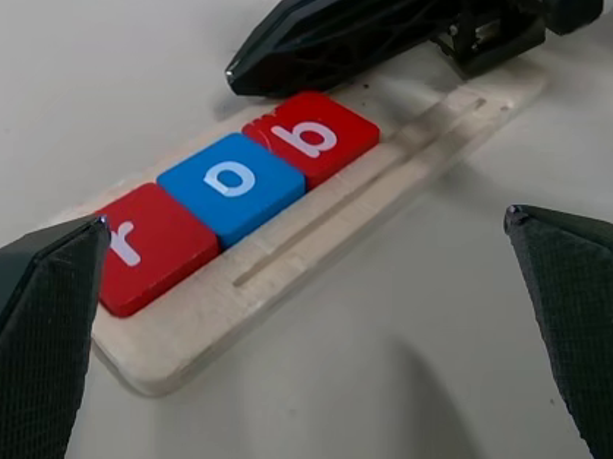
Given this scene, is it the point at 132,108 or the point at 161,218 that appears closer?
the point at 161,218

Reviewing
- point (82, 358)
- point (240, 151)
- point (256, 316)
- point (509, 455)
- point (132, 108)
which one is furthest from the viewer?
point (132, 108)

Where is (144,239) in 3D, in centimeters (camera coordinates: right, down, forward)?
(-4.1, 0.2, 14.2)

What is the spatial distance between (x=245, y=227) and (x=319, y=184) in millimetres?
27

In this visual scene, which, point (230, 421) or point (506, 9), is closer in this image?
point (230, 421)

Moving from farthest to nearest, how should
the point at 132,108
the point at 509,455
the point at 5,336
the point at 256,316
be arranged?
the point at 132,108 > the point at 256,316 > the point at 509,455 > the point at 5,336

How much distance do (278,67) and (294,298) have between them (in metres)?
0.079

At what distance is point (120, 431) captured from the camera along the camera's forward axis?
0.381 feet

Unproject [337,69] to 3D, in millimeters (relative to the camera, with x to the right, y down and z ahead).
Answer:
(10, -52, 185)

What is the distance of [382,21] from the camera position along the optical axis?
0.575 ft

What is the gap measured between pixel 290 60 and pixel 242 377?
101 millimetres

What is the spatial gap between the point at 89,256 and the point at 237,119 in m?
0.103

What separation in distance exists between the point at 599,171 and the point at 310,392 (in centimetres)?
11.2

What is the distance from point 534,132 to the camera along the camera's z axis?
188 mm

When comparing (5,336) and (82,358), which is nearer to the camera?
(5,336)

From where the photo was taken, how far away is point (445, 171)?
6.84 inches

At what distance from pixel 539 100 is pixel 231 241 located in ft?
0.398

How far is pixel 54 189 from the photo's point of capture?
0.167 meters

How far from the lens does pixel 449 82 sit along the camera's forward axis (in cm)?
20.2

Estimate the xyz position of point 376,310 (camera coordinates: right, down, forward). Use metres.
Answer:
(0.016, 0.019, 0.140)

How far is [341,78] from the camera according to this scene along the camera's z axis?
0.630 feet

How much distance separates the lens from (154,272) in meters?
0.136

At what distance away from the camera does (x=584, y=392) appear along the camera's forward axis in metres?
0.085
